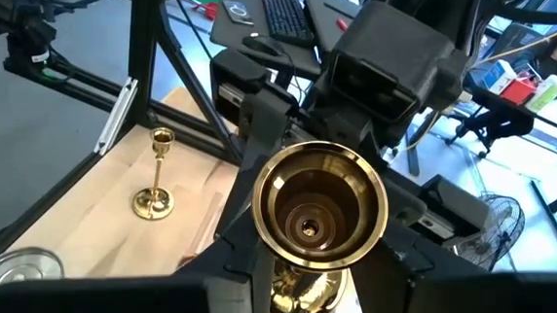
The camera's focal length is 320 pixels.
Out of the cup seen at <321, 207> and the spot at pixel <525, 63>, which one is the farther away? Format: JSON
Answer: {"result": "spot at pixel <525, 63>"}
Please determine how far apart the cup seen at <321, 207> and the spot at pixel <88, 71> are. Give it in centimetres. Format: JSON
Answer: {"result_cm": 77.1}
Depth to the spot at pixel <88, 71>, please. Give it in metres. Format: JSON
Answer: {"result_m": 0.698}
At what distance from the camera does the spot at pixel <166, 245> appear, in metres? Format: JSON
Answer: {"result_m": 0.504}
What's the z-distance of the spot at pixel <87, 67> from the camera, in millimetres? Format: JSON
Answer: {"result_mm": 2077}
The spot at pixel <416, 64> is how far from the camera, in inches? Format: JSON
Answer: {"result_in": 5.8}
